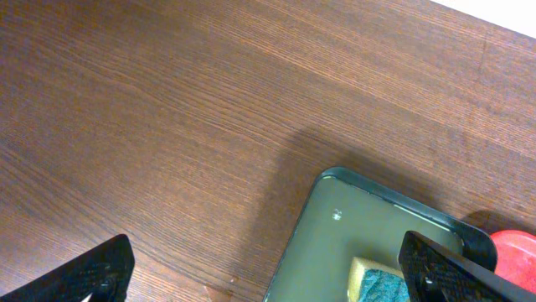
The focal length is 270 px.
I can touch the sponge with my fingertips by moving 10.5 centimeters right, 15.6 centimeters down and 10.6 centimeters forward.
